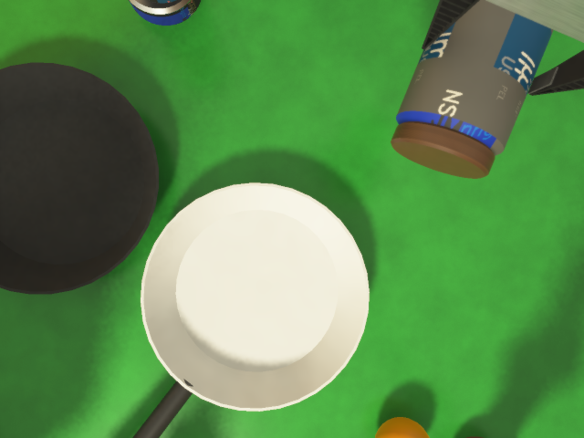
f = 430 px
Tell me whether the pan at pixel (252, 300) is closer to the camera than the jar at pixel (470, 91). Answer: no
Tell me whether the surface at (548, 56) is closer to the camera than the surface at (421, 99). Answer: no
Taking 0.6 m as the threshold, is the surface at (12, 255) beyond it from the camera? Answer: no
Find the depth of the surface at (72, 170). Answer in m. Just the number. Answer: 0.480
How far does the surface at (281, 264) lie from the point of view of this shot? Answer in m. Just the number. Answer: 0.490
How far off is the surface at (305, 67) from whoever took this picture? Answer in m. Just the number. Answer: 0.498
Camera-to-surface at (497, 175) range? Answer in m. Just the number. Answer: 0.507
